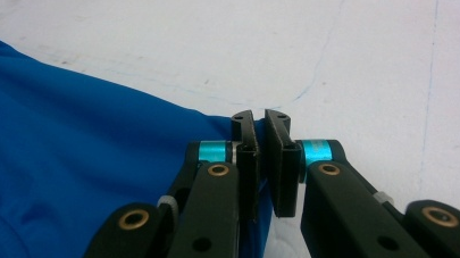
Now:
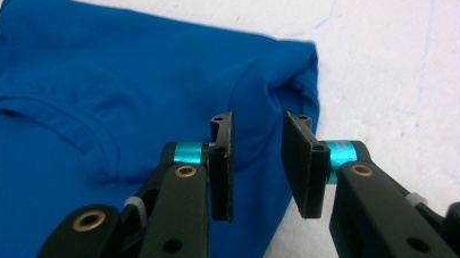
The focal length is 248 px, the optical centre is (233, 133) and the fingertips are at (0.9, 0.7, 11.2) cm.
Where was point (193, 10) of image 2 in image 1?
[158, 66]
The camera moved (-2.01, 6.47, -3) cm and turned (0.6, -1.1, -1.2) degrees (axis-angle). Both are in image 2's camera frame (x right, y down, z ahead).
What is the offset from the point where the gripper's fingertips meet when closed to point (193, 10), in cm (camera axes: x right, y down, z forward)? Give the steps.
Match in image 1: (158, 66)
Lens distortion: small
Without the rotation = (158, 66) rotated by (-0.6, 1.1, 1.2) degrees = (165, 68)
Parallax in y = 68 - 10 = 58 px
Pixels from centre = 68 - 133 = -65 px
Depth = (focal length × move down - pixels from centre × move ahead) / parallax = (248 × 6.47 - (-65) × (-3)) / 58 = (1604.56 - 195) / 58 = 1409.56 / 58 = 24.3 cm
Right of the camera = (x - centre x) × depth / focal length = (193 - 233) × 24.3 / 248 = -3.9 cm
Down from the camera = (y - centre y) × depth / focal length = (10 - 133) × 24.3 / 248 = -12.1 cm
Offset = (right, down, depth) - fingertips = (-3.9, -12.1, 24.3) - (0.9, 0.7, 11.2) = (-4.8, -12.8, 13.1) cm
Between the fingers? no
